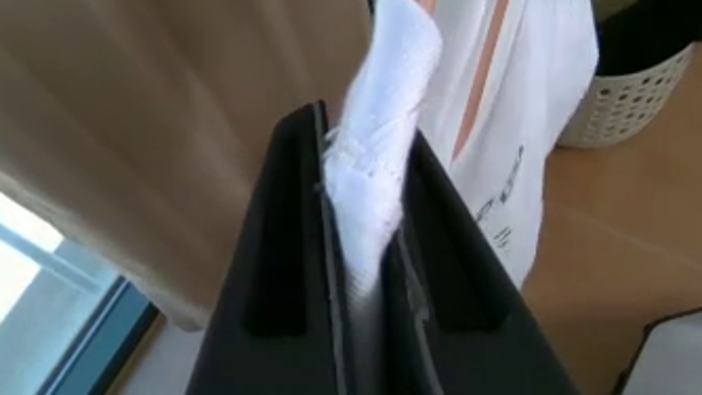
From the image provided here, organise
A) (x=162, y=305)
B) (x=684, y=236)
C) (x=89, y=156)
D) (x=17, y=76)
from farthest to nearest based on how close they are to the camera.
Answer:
1. (x=684, y=236)
2. (x=162, y=305)
3. (x=89, y=156)
4. (x=17, y=76)

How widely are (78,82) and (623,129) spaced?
0.971m

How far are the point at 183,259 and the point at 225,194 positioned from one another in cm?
12.4

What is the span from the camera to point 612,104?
1178 mm

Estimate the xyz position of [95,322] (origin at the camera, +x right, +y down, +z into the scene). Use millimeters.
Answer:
(-528, 255, 1392)

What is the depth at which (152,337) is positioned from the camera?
4.612 feet

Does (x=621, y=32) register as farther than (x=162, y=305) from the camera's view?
Yes

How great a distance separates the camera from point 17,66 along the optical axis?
0.653 meters

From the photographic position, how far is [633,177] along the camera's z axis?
1362mm

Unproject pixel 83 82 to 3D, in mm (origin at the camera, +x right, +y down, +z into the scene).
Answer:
(-299, -128, 737)

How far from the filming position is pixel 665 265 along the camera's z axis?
50.62 inches

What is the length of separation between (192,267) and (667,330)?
27.64 inches

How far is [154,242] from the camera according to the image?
979mm

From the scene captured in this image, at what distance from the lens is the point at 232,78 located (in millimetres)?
1013

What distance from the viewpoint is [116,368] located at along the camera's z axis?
1.374 meters

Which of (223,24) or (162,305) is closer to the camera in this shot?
(223,24)

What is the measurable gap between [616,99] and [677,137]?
298 mm

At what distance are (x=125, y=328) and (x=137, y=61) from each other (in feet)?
2.554

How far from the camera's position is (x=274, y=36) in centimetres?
99.2

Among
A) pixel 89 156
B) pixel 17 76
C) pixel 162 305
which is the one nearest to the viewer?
pixel 17 76

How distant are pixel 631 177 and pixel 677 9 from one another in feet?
1.112

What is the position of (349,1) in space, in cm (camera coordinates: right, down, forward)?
(-0.5, -33.2, 114.3)

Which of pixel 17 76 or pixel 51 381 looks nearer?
pixel 17 76
